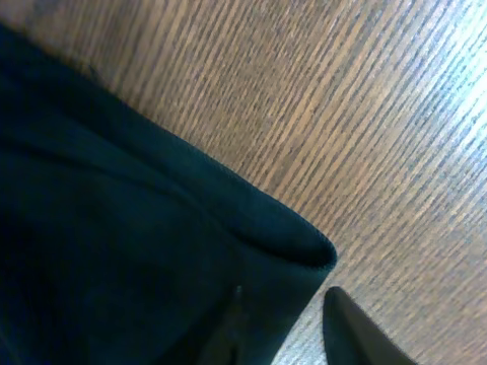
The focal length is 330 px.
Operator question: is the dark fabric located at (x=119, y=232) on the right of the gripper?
no
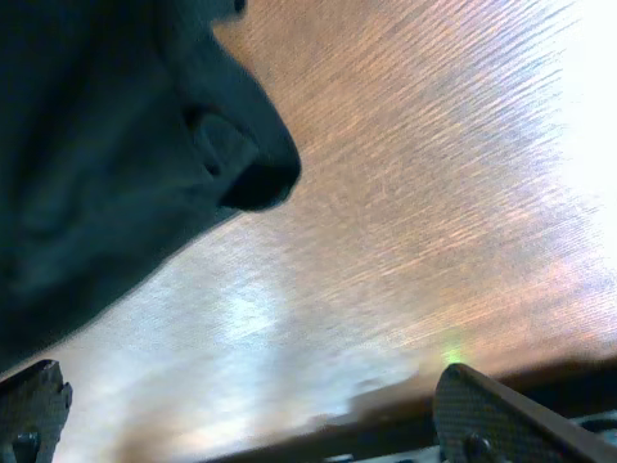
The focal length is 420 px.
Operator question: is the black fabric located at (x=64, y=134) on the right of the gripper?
no
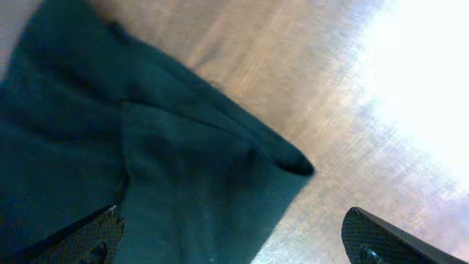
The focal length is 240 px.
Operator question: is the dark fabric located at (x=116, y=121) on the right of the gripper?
no
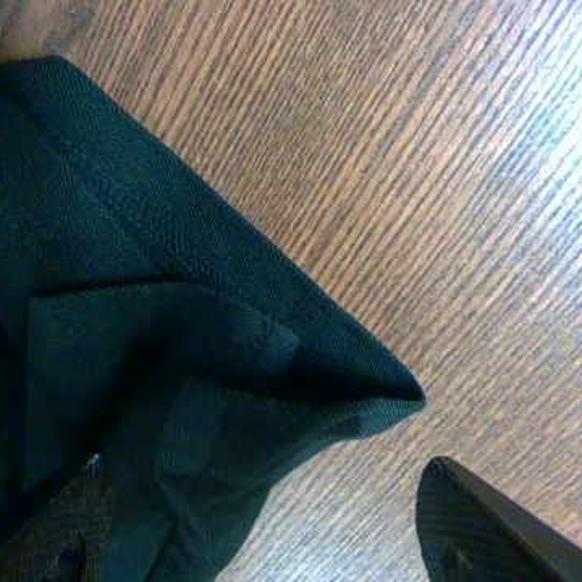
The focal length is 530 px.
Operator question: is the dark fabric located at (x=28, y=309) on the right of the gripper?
no
